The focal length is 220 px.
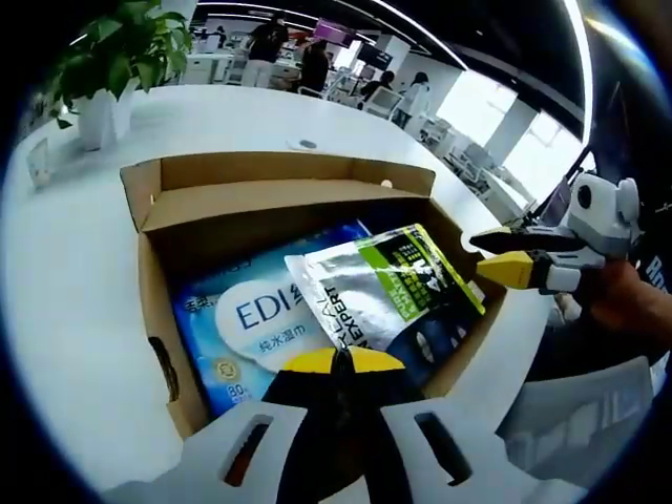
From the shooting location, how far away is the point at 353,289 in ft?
0.48

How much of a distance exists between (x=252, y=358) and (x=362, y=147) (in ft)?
1.83

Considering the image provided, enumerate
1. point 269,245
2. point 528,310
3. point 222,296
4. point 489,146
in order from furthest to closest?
point 489,146 > point 528,310 > point 269,245 > point 222,296

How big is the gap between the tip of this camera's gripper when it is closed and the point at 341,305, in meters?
0.02

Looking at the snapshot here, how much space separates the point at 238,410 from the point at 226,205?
121mm

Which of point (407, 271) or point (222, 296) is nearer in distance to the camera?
point (222, 296)

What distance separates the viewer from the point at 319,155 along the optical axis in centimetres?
30.6

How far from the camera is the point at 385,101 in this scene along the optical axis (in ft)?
8.45

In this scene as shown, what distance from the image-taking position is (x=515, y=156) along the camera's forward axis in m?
3.41

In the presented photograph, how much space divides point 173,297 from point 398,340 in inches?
6.29

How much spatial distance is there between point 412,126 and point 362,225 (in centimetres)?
424.3

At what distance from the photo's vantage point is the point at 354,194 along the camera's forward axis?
0.21 m

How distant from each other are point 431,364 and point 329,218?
0.448 ft

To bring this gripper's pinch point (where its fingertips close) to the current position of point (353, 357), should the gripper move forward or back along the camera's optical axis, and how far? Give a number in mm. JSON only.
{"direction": "back", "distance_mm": 30}

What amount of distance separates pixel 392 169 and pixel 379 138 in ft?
1.57

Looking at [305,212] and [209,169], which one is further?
[209,169]

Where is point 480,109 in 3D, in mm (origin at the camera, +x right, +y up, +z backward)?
(3242, 3357, -3761)

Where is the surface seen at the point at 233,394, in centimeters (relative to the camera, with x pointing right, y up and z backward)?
(-6.7, -8.7, -10.1)

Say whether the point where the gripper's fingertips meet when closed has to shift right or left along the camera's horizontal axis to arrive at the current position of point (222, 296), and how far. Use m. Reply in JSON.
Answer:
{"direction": "left", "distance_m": 0.083}

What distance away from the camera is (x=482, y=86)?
11.497ft

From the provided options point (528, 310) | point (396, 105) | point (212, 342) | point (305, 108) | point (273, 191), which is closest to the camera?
point (212, 342)

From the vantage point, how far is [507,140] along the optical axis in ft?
11.30

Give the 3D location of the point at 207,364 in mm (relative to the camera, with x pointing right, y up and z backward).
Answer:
(-85, -71, -105)

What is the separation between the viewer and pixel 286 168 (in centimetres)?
27.9

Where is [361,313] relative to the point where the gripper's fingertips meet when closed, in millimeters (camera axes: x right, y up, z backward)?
(14, 10, -14)

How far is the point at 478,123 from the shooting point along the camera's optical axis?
3907 mm
